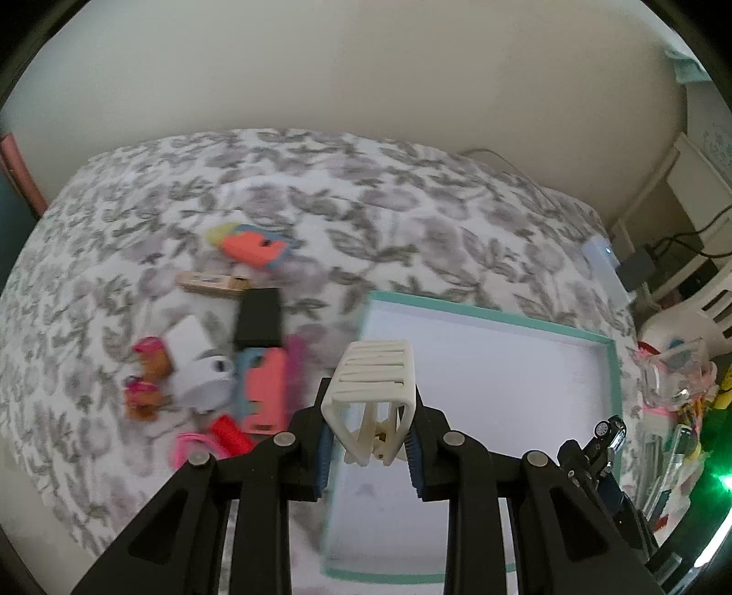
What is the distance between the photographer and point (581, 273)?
11.94 inches

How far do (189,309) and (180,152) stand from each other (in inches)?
13.79

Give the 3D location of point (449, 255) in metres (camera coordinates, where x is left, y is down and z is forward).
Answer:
(-0.092, -0.064, 0.291)

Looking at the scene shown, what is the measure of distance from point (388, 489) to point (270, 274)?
0.724 feet

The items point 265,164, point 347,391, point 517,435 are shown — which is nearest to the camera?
point 347,391

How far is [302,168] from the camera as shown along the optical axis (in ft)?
1.11

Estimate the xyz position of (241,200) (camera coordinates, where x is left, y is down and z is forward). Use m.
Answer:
(0.154, -0.142, 0.306)

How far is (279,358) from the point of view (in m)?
0.21

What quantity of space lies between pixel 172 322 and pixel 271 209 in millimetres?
169

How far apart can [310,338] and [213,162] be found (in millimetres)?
335

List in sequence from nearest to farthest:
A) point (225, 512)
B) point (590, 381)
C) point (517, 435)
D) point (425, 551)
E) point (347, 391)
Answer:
point (225, 512), point (347, 391), point (425, 551), point (517, 435), point (590, 381)

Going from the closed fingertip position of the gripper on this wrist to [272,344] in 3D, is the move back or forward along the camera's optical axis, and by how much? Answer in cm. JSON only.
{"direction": "forward", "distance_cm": 8.3}

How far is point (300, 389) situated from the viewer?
0.692ft

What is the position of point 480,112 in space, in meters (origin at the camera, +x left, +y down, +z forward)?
(-0.184, -0.322, 0.334)

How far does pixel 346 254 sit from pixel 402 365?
0.20m

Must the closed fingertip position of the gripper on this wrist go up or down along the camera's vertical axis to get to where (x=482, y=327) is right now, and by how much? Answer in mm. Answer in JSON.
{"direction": "up", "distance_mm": 23}

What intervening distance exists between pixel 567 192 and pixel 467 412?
478 mm

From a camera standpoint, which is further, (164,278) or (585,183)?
(585,183)

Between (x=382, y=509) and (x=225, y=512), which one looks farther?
(x=382, y=509)

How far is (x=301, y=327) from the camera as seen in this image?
24.5 cm

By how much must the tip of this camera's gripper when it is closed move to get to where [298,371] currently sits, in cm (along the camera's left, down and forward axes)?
(5.2, 1.0, 8.4)

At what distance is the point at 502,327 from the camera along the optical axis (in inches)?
9.70

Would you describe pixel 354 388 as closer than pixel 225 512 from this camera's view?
No

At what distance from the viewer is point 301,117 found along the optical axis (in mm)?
393

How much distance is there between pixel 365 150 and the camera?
1.197 feet

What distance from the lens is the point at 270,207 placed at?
30.2 centimetres

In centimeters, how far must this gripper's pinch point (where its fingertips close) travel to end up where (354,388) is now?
3.9
